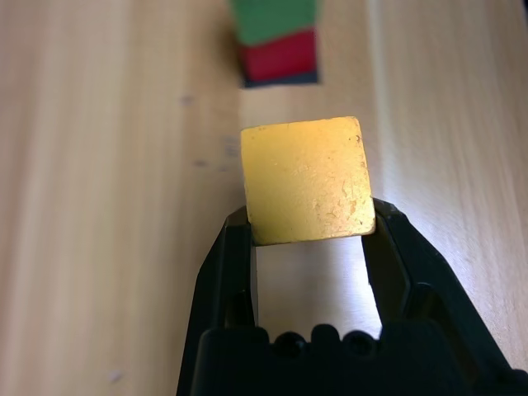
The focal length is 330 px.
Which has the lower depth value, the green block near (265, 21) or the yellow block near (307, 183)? The yellow block
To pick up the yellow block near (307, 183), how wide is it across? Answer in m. Roughly 0.041 metres
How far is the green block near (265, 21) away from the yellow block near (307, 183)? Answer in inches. Roughly 3.8 inches
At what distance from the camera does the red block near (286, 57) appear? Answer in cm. Roughly 18.7 centimetres
